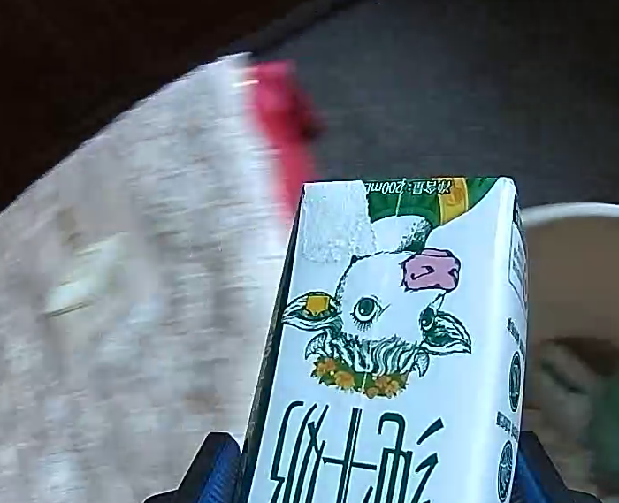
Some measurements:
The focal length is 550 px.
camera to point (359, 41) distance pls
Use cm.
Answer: ~118.2 centimeters
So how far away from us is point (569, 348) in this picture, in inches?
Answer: ~14.8 inches
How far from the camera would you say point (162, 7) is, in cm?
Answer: ~112.8 centimeters
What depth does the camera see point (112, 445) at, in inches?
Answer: ~9.1 inches
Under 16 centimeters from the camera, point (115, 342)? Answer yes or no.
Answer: no
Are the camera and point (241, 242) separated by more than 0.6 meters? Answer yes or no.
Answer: no
